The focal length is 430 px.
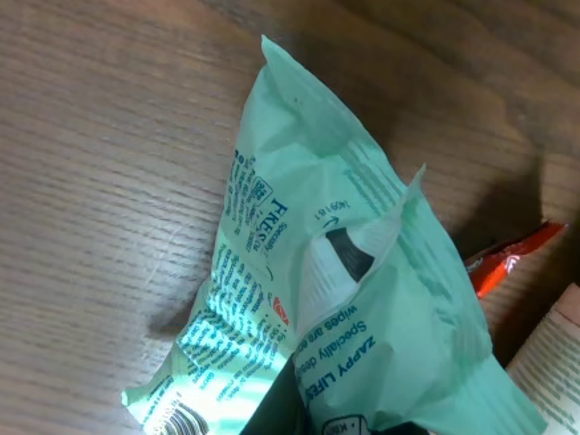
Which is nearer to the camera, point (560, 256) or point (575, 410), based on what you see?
point (575, 410)

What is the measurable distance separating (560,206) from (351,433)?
12.0 cm

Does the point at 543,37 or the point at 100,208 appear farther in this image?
the point at 100,208

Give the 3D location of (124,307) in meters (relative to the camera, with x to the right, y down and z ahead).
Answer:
(-0.059, 0.032, 0.158)

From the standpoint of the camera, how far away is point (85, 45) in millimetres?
132

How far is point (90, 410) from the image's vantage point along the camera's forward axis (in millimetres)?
172

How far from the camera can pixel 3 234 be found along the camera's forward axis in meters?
0.151

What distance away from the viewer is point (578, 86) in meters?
0.130

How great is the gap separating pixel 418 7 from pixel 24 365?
0.184 m

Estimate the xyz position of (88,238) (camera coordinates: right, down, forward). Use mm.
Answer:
(-67, 7, 150)

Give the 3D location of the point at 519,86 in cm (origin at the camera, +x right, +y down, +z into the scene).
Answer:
(7.3, -4.2, 13.1)

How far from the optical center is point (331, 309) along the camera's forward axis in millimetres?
72

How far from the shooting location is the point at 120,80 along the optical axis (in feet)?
0.441

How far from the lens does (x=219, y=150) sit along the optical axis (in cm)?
14.0

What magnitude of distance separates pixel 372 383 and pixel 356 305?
0.013 m

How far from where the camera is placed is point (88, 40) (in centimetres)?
13.1

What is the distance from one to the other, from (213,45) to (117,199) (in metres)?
0.058

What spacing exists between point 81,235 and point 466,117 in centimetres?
13.3

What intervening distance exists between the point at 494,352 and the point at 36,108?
180 millimetres

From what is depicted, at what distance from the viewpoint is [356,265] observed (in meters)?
0.074
